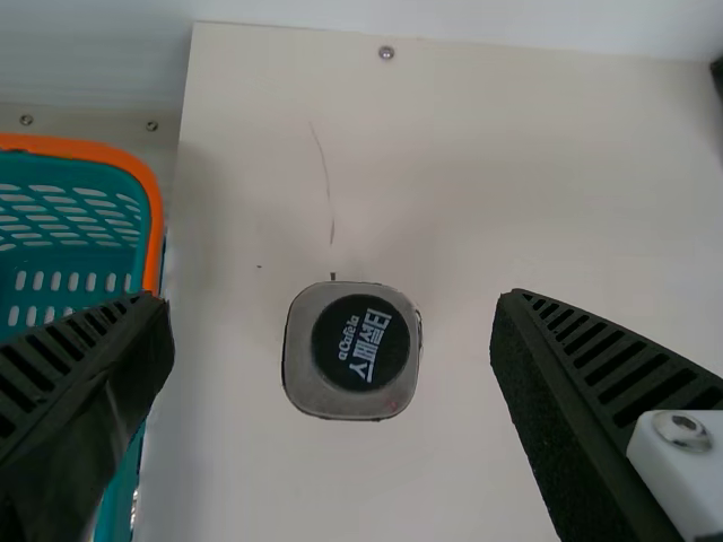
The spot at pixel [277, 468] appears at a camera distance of 30.7cm.
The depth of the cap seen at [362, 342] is 16.9cm.
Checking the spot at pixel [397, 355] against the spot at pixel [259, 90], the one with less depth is the spot at pixel [397, 355].
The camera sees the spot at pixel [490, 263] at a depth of 35.8cm.
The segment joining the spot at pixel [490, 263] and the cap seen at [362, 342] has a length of 21.8cm.
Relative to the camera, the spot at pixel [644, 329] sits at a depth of 35.9cm.
